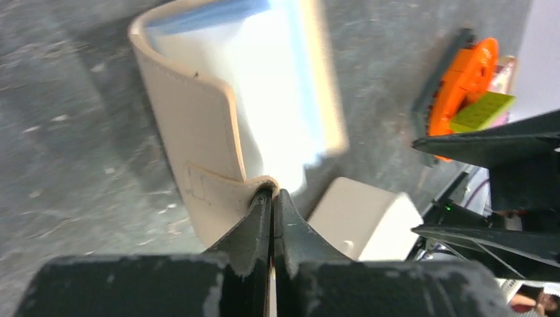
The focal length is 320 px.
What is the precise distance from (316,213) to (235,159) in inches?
6.33

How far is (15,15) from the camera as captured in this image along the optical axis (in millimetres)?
111

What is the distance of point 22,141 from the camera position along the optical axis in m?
0.126

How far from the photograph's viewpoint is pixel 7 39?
0.112 meters

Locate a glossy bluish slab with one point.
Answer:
[254,86]

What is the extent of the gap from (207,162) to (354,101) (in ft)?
0.550

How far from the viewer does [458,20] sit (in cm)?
35.4

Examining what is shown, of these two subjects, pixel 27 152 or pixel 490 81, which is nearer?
pixel 27 152

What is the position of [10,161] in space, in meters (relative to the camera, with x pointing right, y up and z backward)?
(-0.107, -0.001, -0.125)

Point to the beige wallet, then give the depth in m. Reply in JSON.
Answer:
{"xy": [202, 123], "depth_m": 0.128}

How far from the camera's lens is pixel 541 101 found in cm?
61.5

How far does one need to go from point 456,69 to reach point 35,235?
1.290 feet

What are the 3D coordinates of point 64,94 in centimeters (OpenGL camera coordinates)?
(-8.9, 2.6, -12.9)

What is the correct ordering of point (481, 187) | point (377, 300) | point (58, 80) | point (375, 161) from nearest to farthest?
point (377, 300) → point (58, 80) → point (375, 161) → point (481, 187)

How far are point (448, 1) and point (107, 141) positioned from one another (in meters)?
0.343

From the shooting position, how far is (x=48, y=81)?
124 millimetres

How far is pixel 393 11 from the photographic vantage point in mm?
265

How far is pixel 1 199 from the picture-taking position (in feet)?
0.419

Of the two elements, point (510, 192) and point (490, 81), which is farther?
point (490, 81)
